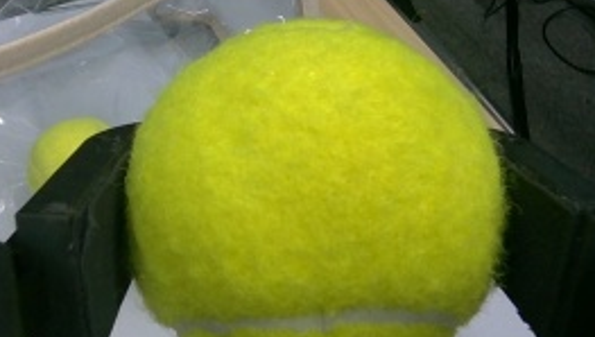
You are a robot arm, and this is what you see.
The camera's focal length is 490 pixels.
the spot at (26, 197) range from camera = 13.2 in
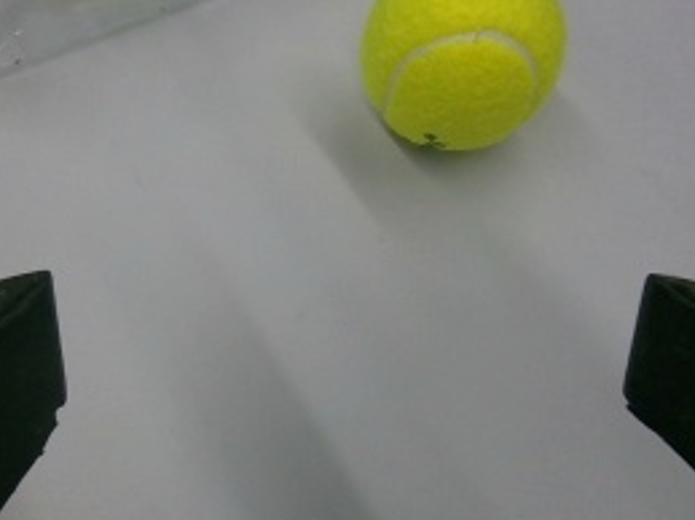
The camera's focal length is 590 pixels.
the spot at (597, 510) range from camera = 7.0 in
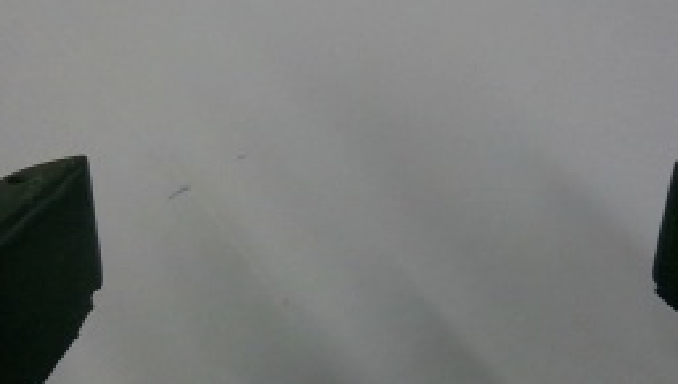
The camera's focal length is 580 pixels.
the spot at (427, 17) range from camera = 7.2 in
